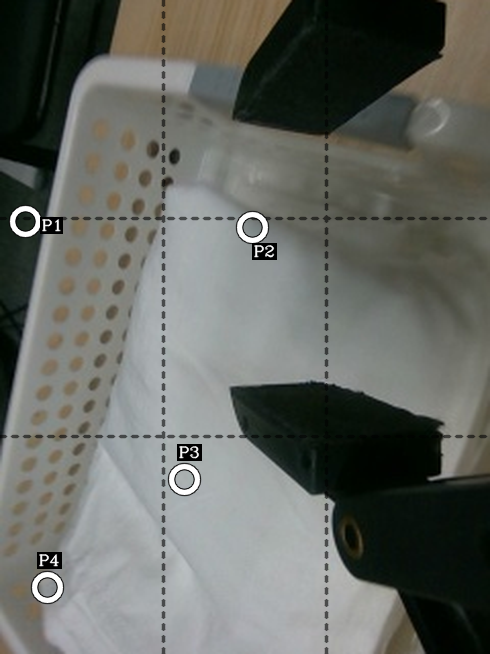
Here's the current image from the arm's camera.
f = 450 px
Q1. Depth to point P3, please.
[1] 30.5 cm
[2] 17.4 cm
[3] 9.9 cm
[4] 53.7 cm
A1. [2] 17.4 cm

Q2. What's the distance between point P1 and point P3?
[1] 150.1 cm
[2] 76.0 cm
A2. [1] 150.1 cm

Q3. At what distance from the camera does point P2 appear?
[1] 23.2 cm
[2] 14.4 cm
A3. [2] 14.4 cm

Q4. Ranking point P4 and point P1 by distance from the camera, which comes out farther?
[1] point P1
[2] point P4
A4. [1] point P1

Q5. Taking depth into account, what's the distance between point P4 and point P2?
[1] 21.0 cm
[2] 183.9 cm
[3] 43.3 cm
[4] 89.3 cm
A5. [1] 21.0 cm

